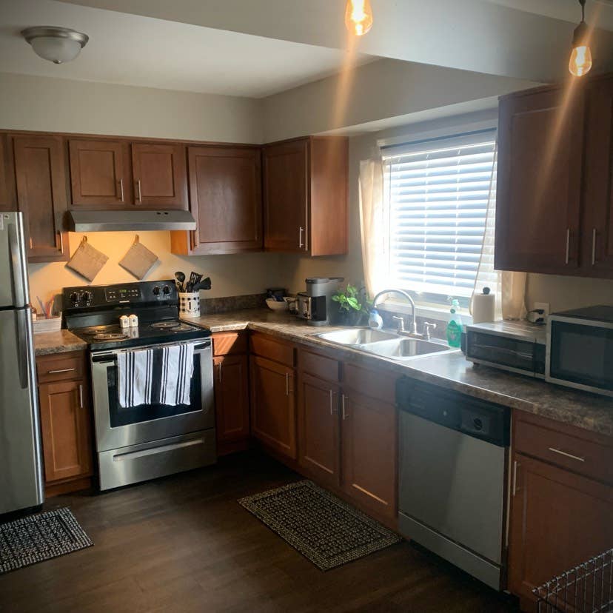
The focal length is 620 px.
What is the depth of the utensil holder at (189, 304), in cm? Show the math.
Opposite edges: (189, 292), (189, 317)
Physical size ≈ 17.6 cm
Size in the image = 317 - 292 = 25 px
Depth = focal length × physical size / size in the image = 620 × 17.6 / 25 = 436.5 cm
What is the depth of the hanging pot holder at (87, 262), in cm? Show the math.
Opposite edges: (87, 237), (67, 267)
Physical size ≈ 23.6 cm
Size in the image = √((87 - 67)² + (267 - 237)²) = 36 px
Depth = focal length × physical size / size in the image = 620 × 23.6 / 36 = 406.4 cm
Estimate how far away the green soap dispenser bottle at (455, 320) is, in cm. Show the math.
Opposite edges: (454, 298), (454, 347)
Physical size ≈ 25.5 cm
Size in the image = 347 - 298 = 49 px
Depth = focal length × physical size / size in the image = 620 × 25.5 / 49 = 322.7 cm
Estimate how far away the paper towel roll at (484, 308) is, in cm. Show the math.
Opposite edges: (482, 293), (482, 323)
Physical size ≈ 14.5 cm
Size in the image = 323 - 293 = 30 px
Depth = focal length × physical size / size in the image = 620 × 14.5 / 30 = 299.7 cm
